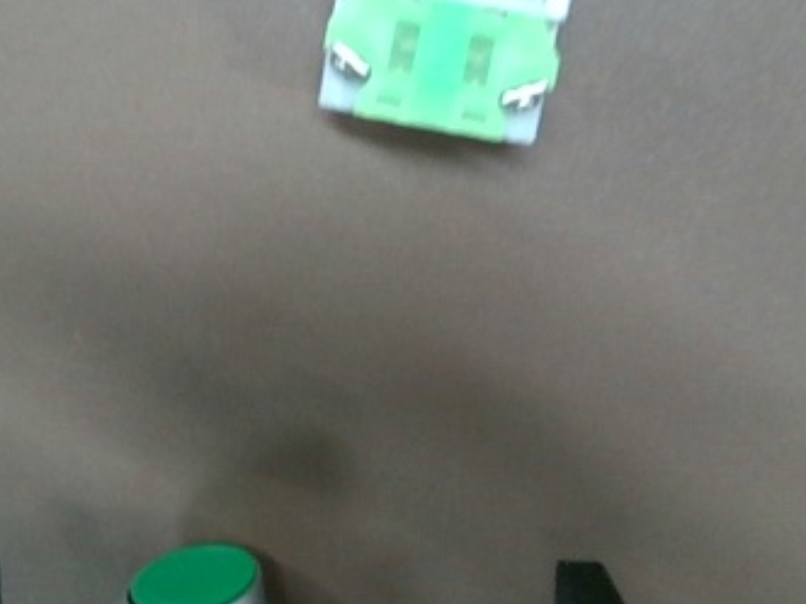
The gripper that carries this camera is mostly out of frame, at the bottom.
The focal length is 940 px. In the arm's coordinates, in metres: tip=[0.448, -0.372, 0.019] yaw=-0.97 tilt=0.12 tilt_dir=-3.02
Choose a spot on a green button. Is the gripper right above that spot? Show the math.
Green button: at (205, 578)
Where the gripper would land: (296, 506)
Error right in the picture ~ -0.016 m
Error up in the picture ~ -0.008 m
Picture right, in the arm's axes = (cos(yaw), sin(yaw)) = (cos(-0.97), sin(-0.97)) = (0.565, -0.825)
Picture up, in the arm's axes = (-sin(yaw), cos(yaw)) = (0.825, 0.565)
Move = error right * picture right + error up * picture up = -0.016 * (0.565, -0.825) + (-0.008) * (0.825, 0.565) = (-0.016, 0.009) m
New position = tip + move = (0.448, -0.372) + (-0.016, 0.009) = (0.432, -0.363) m
Length of the move = sqrt((-0.016)**2 + 0.009**2) = 0.018 m
Lined up (within 0.02 m)? 0.018 < 0.02, so yes
